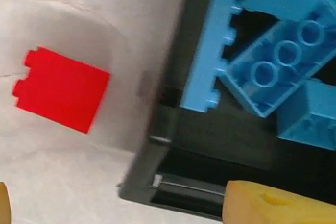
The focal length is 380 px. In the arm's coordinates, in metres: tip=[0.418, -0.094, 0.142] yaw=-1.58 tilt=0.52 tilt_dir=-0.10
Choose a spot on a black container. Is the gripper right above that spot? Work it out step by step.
Black container: at (183, 45)
Going straight down, the gripper lands at: (103, 135)
Error right in the picture ≈ 0.028 m
Error up in the picture ≈ 0.043 m
Picture right, in the arm's axes = (cos(yaw), sin(yaw)) = (cos(-1.58), sin(-1.58)) = (-0.009, -1.000)
Picture up, in the arm's axes = (-sin(yaw), cos(yaw)) = (1.000, -0.009)
Move = error right × picture right + error up × picture up = 0.028 × (-0.009, -1.000) + 0.043 × (1.000, -0.009) = (0.043, -0.028) m
New position = tip + move = (0.418, -0.094) + (0.043, -0.028) = (0.461, -0.122) m
Distance to move = √(0.043² + (-0.028)²) = 0.051 m
Lined up (within 0.02 m)? 0.051 ≥ 0.02, so no
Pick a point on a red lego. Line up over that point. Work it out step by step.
Red lego: at (61, 89)
Going straight down, the gripper lands at: (103, 135)
Error right in the picture ≈ -0.021 m
Error up in the picture ≈ 0.027 m
Picture right, in the arm's axes = (cos(yaw), sin(yaw)) = (cos(-1.58), sin(-1.58)) = (-0.009, -1.000)
Picture up, in the arm's axes = (-sin(yaw), cos(yaw)) = (1.000, -0.009)
Move = error right × picture right + error up × picture up = -0.021 × (-0.009, -1.000) + 0.027 × (1.000, -0.009) = (0.027, 0.021) m
New position = tip + move = (0.418, -0.094) + (0.027, 0.021) = (0.445, -0.073) m
Distance to move = √(0.027² + 0.021²) = 0.034 m
Lined up to begin with (within 0.02 m)? 0.034 ≥ 0.02, so no
